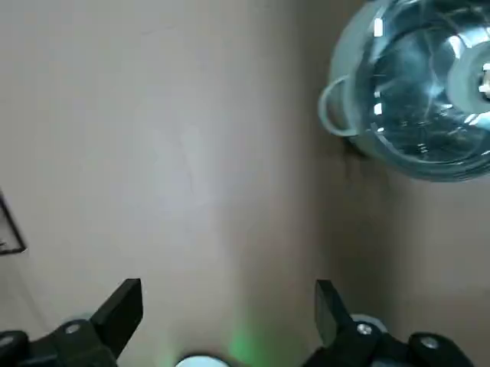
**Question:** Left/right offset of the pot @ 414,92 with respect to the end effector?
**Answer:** right: 20.6 cm

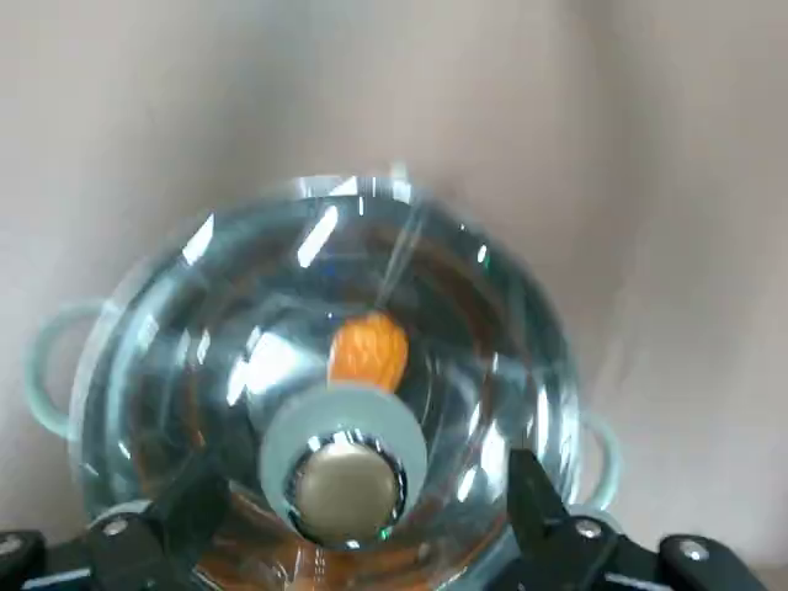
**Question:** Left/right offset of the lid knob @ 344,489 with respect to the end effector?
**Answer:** left: 1.1 cm

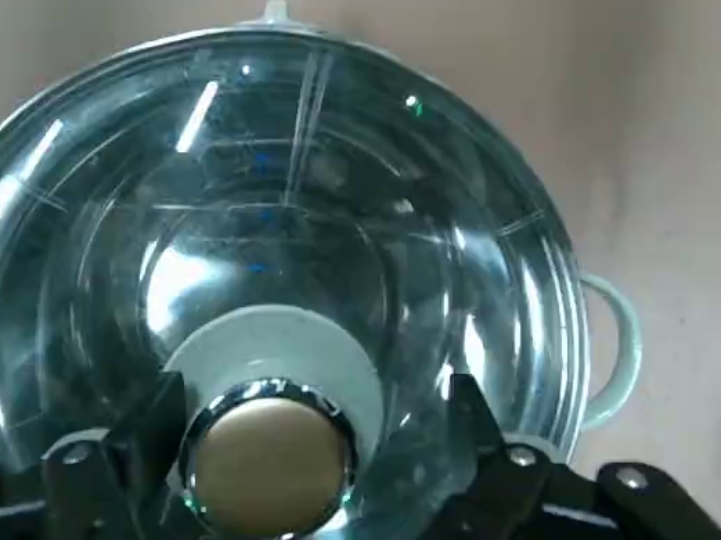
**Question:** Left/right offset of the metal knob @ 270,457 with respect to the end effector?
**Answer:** left: 1.0 cm

